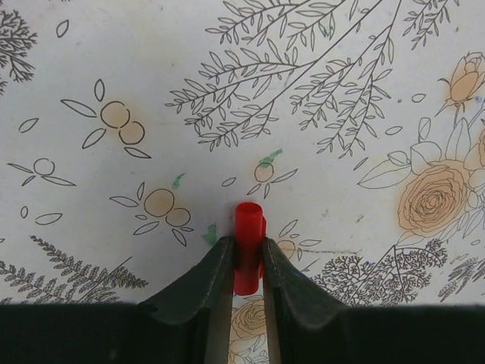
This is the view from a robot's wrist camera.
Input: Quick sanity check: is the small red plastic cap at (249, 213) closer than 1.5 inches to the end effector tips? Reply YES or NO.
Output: YES.
